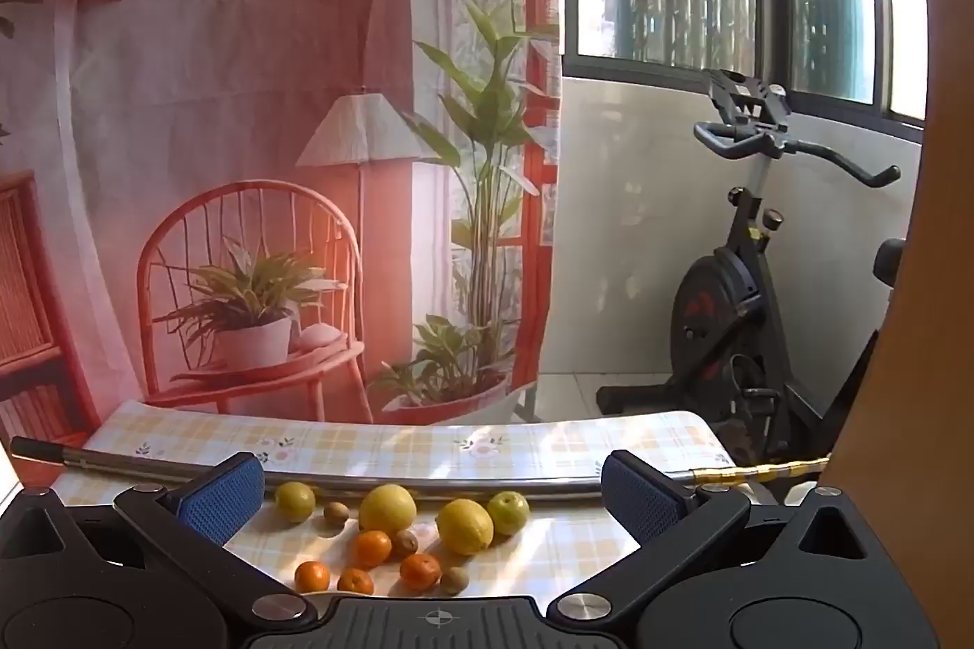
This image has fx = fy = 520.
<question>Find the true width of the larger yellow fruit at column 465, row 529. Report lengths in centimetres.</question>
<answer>5.5 centimetres</answer>
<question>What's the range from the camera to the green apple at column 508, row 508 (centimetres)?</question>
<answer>51.7 centimetres</answer>
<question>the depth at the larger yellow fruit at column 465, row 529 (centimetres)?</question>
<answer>48.7 centimetres</answer>
